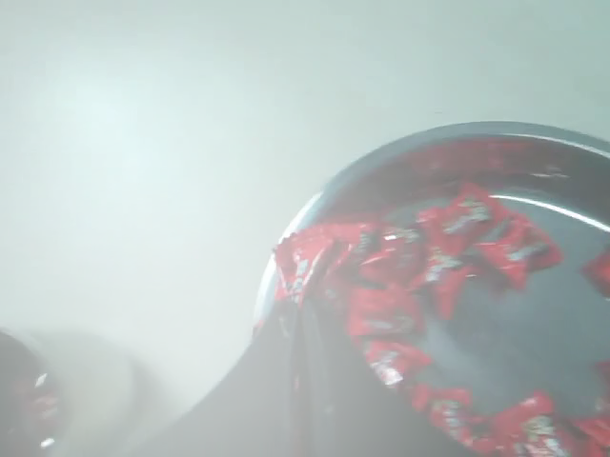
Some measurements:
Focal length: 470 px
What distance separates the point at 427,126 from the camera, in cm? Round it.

27 centimetres

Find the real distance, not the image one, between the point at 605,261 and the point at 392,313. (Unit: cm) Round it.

11 centimetres

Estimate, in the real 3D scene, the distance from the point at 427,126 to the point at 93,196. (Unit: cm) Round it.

20 centimetres

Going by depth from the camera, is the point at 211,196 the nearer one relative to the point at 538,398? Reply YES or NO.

NO

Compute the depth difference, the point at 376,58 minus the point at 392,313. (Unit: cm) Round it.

6 centimetres

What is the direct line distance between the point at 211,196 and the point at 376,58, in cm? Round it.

13 centimetres

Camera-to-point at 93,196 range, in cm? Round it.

27 centimetres

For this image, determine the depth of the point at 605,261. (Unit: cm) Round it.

23 centimetres

